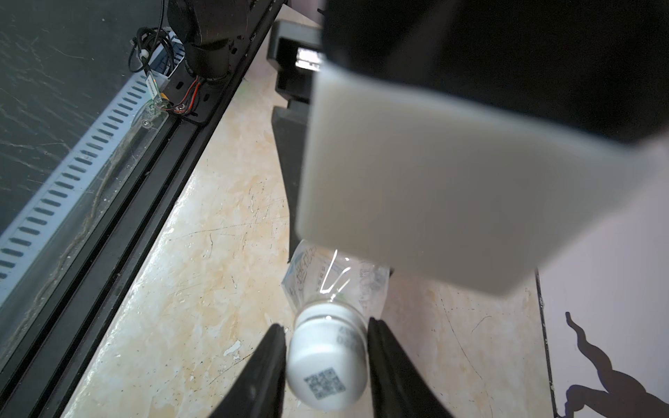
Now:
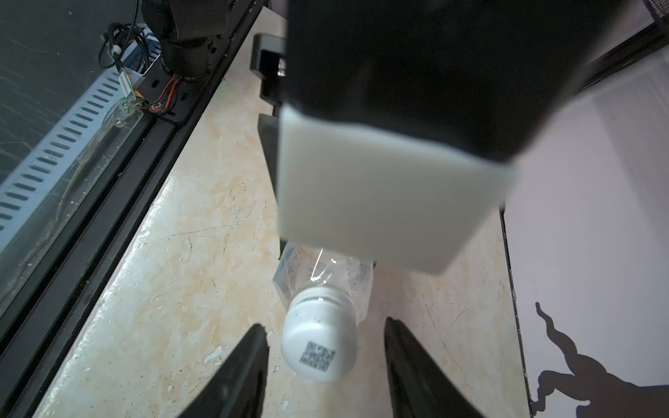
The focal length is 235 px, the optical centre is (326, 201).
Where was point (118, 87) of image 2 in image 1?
[146, 89]
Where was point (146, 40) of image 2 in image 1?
[171, 43]
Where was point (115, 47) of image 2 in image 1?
[143, 51]
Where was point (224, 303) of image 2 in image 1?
[242, 299]
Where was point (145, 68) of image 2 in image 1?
[170, 70]
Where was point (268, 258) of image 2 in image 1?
[284, 257]
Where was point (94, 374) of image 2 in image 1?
[124, 361]
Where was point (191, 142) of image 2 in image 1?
[213, 142]
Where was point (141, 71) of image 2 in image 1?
[167, 73]
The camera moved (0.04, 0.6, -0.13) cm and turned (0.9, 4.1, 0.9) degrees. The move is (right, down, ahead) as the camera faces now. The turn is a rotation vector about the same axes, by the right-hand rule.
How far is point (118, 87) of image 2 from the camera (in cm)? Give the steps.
In image 1: (146, 89)
Lens distortion: small, but non-square pixels can throw off triangulation
Depth by eye ≈ 33.6 cm
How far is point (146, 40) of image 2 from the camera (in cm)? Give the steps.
In image 1: (171, 43)
Lens distortion: small, but non-square pixels can throw off triangulation
Depth by eye ≈ 37.4 cm
